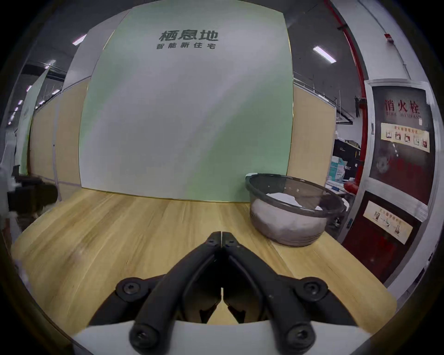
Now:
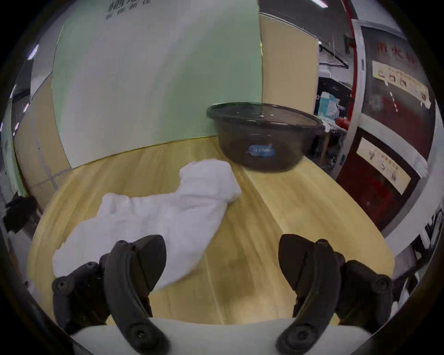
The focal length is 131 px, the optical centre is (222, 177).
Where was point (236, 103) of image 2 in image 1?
[265, 174]
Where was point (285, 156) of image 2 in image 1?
[310, 233]
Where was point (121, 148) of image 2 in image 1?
[143, 191]
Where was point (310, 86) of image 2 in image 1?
[326, 156]
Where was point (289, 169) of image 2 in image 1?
[311, 243]
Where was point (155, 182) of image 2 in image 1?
[186, 245]
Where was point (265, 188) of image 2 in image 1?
[293, 262]
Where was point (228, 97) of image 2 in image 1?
[258, 167]
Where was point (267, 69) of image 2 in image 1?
[294, 142]
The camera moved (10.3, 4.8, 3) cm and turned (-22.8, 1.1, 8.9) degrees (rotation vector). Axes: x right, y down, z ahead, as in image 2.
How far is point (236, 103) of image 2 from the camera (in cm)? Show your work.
Match in image 1: (265, 174)
Lens distortion: too large to triangulate
Depth ≈ 50.0 cm
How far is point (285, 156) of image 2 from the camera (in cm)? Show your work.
Match in image 1: (310, 233)
Lens distortion: too large to triangulate
Depth ≈ 31.9 cm
